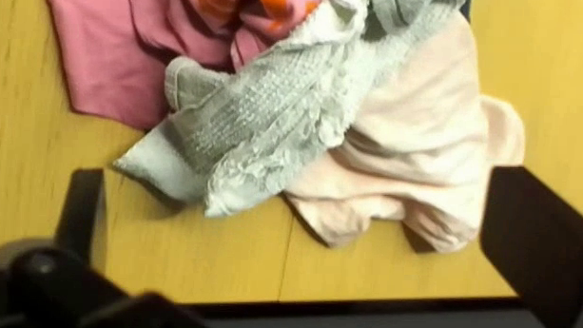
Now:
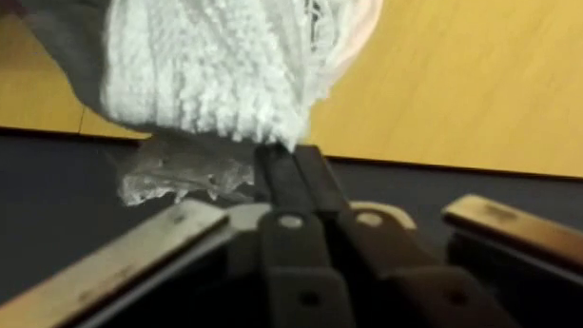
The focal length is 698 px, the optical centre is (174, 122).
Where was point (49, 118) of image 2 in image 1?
[253, 281]
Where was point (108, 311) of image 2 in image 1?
on the gripper
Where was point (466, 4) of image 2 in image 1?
[580, 128]
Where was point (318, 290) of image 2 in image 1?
on the gripper
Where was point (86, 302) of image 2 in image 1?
on the gripper
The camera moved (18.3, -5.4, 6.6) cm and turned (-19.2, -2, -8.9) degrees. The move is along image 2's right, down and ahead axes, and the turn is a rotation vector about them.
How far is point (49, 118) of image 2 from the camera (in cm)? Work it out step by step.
In image 1: (253, 281)
Lens distortion: small
Without the rotation = (253, 281) rotated by (19.2, 2, 8.9) degrees = (269, 57)
Disparity in x = 269 - 49 = 220 px
Pixels from centre = 269 - 174 = 95 px
Depth = (focal length * move right - pixels from centre * move ahead) / disparity = (698 * 18.3 - 95 * 6.6) / 220 = (12773.4 - 627) / 220 = 12146.4 / 220 = 55.2 cm
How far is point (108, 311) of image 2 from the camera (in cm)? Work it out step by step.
In image 1: it moves with the camera, so can't triangulate
Estimated depth ≈ 10.1 cm
